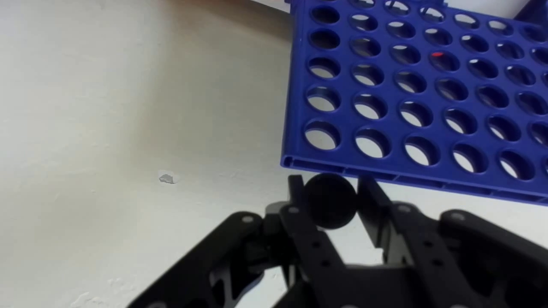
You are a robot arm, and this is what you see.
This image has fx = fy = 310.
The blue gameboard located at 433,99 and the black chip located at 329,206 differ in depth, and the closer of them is the black chip.
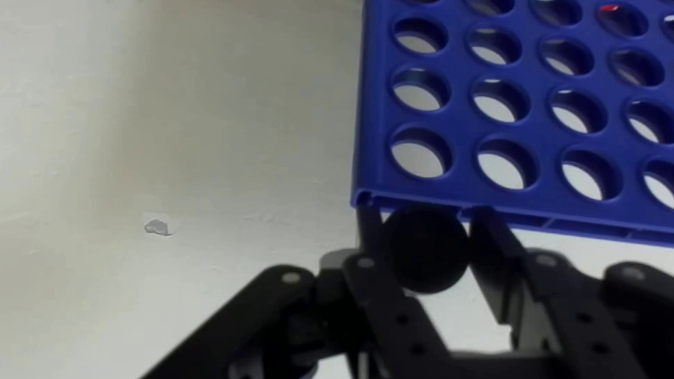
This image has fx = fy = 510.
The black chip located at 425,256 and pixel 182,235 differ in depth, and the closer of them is the black chip located at 425,256.
